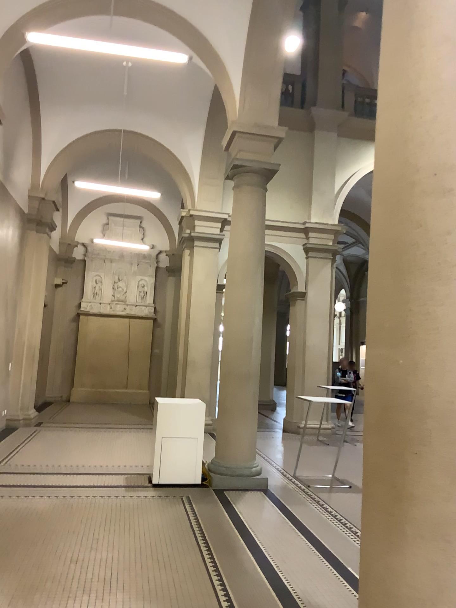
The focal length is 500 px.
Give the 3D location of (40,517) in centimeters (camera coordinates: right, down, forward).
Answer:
(-165, 195, 447)

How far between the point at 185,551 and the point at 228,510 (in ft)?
3.18

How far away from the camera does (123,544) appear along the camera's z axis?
413 cm

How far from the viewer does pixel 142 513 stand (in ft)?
15.7

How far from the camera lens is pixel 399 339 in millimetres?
2467

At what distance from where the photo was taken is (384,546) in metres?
2.36

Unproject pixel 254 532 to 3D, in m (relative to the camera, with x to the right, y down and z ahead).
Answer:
(0.24, 2.09, 4.50)

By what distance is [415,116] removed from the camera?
2557 mm

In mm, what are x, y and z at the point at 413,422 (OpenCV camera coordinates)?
(872, 587, 2365)

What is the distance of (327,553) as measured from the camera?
414cm

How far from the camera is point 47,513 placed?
15.0 feet

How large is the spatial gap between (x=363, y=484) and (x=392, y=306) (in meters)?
0.89

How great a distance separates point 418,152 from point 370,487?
1666 millimetres

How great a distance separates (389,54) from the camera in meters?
2.70

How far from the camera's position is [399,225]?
8.32 feet
